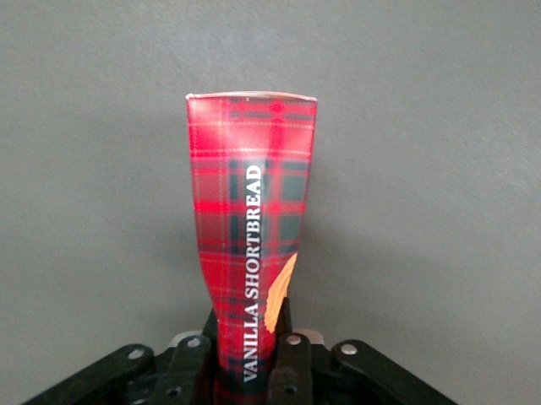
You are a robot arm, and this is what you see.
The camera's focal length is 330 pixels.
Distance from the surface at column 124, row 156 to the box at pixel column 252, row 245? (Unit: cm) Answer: approximately 13.8 centimetres
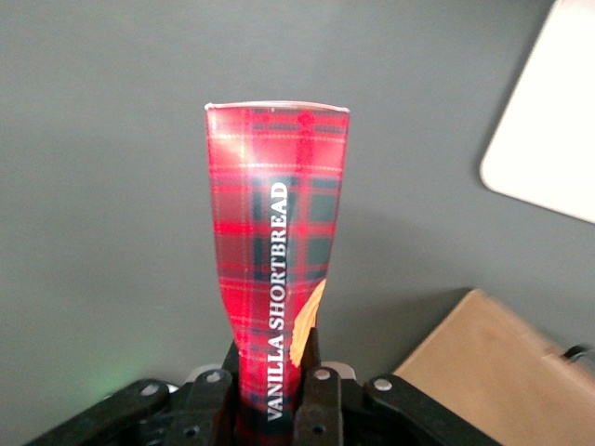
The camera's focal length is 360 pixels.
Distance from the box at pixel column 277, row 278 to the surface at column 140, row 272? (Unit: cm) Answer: approximately 53.7 centimetres
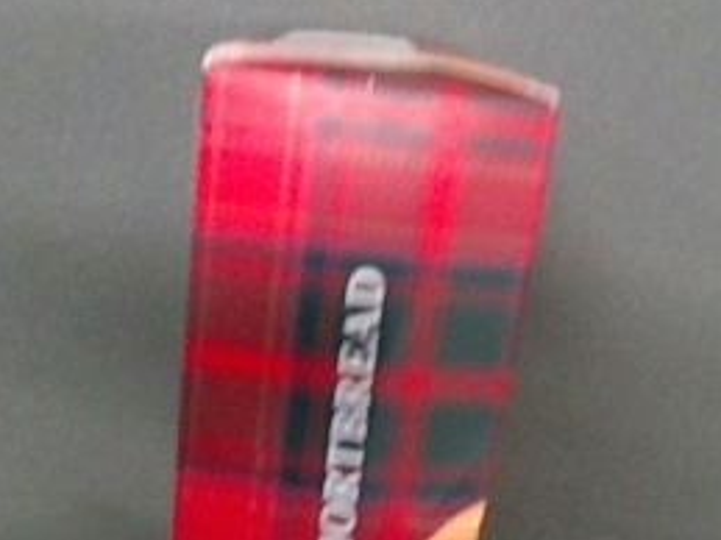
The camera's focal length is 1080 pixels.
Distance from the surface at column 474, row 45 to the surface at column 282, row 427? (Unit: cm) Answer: approximately 11.1 centimetres
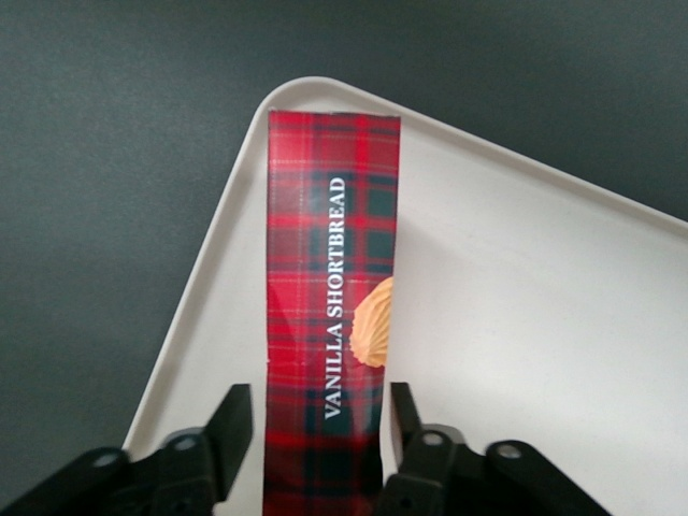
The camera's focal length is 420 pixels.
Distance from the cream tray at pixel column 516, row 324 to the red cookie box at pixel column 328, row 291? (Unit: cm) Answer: approximately 14.9 centimetres
